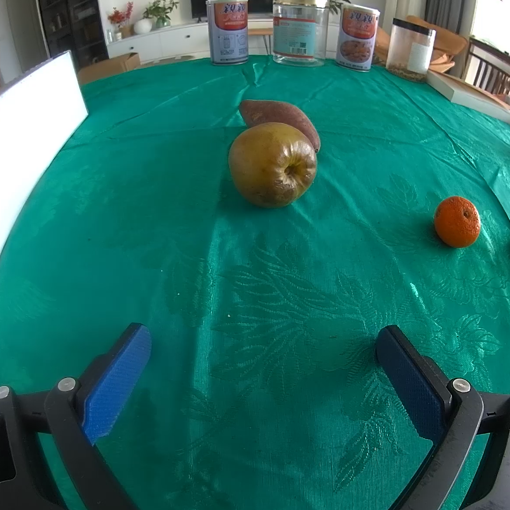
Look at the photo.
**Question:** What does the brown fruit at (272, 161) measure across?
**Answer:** About 0.045 m

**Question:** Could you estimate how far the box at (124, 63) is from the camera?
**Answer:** About 1.689 m

